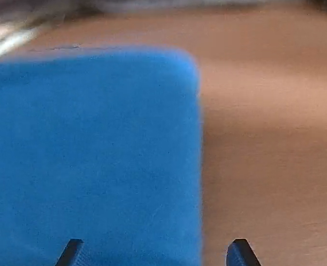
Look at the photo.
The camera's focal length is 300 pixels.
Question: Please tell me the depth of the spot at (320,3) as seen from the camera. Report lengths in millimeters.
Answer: 377 mm

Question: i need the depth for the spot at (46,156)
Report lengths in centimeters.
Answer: 16.7 cm

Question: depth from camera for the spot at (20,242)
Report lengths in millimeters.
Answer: 135 mm

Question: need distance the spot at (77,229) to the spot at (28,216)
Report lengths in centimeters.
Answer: 3.0 cm

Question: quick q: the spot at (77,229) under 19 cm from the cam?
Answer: yes

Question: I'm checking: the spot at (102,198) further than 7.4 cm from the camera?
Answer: yes

